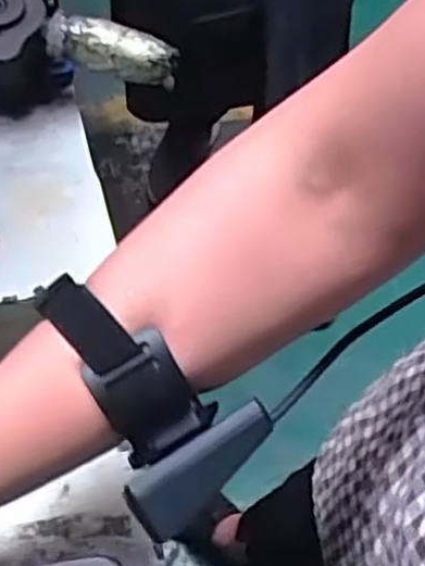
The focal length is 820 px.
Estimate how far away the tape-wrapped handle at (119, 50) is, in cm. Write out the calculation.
Edges: (45, 27), (176, 70)
Actual size ≈ 9.6 cm
Size in pixels = √((176 − 45)² + (70 − 27)²) = 138 px
Depth = focal length × actual size / size in pixels = 820 × 9.6 / 138 = 57.0 cm
